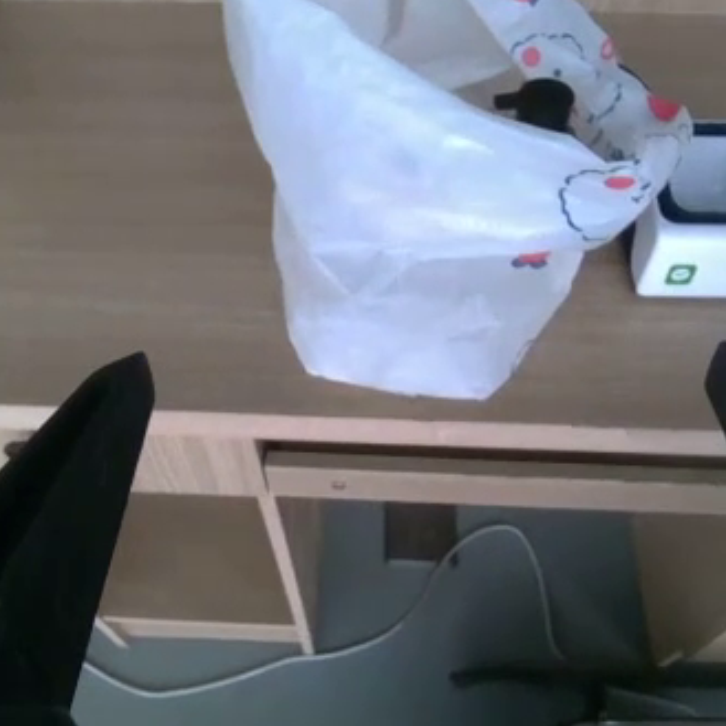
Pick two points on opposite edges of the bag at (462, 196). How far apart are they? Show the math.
Physical span ≈ 18.5 cm
Edges: (276, 196), (654, 196)
Span in pixels = 654 - 276 = 378 px
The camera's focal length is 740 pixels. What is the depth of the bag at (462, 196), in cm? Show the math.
Depth = focal length × physical span / span in pixels = 740 × 18.5 / 378 = 36.2 cm
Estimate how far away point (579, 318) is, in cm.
48.8
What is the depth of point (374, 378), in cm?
43.2
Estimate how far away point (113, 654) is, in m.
1.05
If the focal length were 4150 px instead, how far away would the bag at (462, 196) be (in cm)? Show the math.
Depth = focal length × physical span / span in pixels = 4150 × 18.5 / 378 = 203.1 cm
